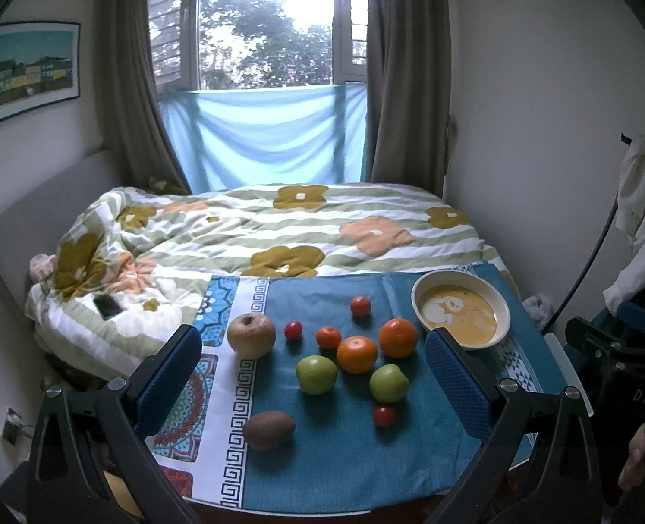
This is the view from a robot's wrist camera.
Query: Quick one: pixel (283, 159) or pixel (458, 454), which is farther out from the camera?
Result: Pixel (283, 159)
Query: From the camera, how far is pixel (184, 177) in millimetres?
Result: 1549 mm
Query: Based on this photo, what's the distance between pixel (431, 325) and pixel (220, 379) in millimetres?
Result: 353 mm
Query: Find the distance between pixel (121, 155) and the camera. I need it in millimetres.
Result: 1265 mm
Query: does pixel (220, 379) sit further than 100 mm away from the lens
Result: Yes
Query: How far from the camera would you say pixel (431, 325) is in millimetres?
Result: 423 mm
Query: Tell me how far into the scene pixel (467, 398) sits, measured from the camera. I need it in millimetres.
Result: 72 mm
